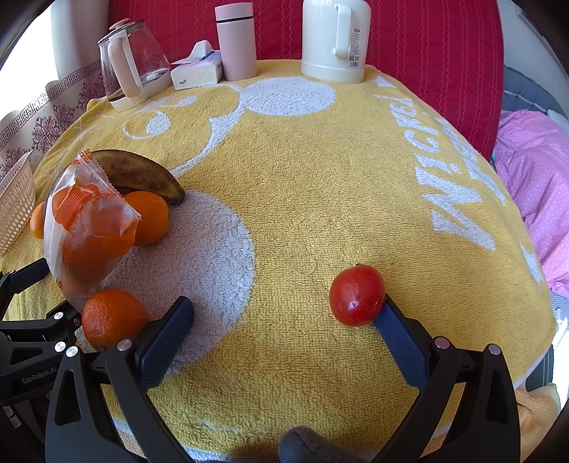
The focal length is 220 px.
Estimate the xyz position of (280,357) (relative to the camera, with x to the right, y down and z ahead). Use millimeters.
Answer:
(-1, 58, 92)

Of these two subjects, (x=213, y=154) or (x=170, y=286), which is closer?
(x=170, y=286)

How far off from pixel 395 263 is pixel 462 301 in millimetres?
56

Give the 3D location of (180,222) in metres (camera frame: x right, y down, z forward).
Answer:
(-0.071, -0.008, 0.141)

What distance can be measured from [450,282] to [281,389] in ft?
0.390

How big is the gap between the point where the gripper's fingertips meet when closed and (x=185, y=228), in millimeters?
79

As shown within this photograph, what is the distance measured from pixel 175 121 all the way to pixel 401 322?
0.986ft

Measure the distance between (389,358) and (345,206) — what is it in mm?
101

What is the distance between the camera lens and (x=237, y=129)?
0.674 ft

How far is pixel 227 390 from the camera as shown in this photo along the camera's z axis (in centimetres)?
8.1

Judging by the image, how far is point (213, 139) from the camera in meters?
0.197

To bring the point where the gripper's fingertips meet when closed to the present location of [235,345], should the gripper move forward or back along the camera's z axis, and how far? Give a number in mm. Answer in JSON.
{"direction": "back", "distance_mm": 33}

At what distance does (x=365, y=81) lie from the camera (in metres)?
0.326

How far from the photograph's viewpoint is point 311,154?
178mm

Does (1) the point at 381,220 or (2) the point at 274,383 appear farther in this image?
(1) the point at 381,220

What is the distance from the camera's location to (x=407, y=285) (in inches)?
4.37

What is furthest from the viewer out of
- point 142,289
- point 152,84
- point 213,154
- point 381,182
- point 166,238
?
point 152,84

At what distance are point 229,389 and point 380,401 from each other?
0.238 ft

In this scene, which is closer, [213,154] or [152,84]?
[213,154]

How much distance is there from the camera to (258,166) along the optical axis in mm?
170

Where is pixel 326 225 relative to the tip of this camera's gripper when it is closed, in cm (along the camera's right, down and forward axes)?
(2.6, -4.2, 0.7)

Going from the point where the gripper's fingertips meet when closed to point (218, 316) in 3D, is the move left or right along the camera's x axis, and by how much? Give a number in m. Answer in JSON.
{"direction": "left", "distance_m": 0.035}

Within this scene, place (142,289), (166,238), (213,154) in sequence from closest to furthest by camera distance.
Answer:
1. (142,289)
2. (166,238)
3. (213,154)

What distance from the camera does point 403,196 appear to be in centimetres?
15.0

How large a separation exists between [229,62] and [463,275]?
1.443 feet

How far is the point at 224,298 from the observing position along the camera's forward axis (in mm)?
111

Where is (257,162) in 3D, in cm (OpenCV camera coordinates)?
(-2.1, -5.9, 17.3)
